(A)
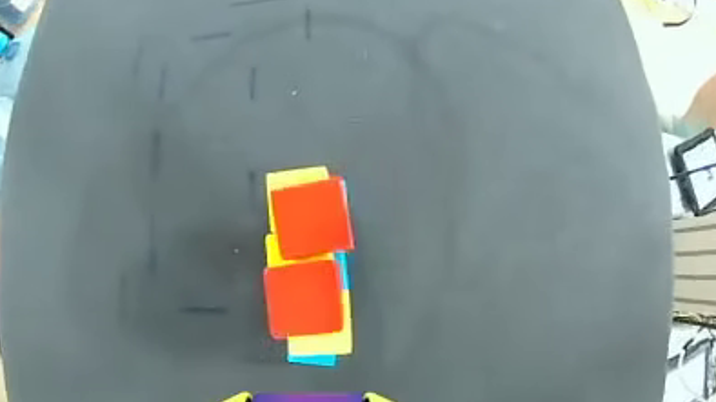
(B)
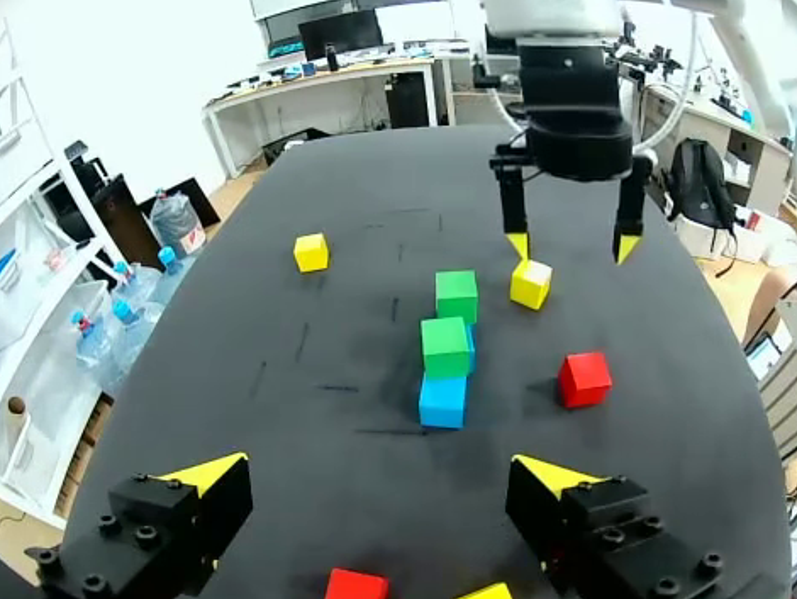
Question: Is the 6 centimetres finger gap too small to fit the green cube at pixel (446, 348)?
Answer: No

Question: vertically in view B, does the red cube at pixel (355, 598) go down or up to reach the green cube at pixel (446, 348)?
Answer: Up

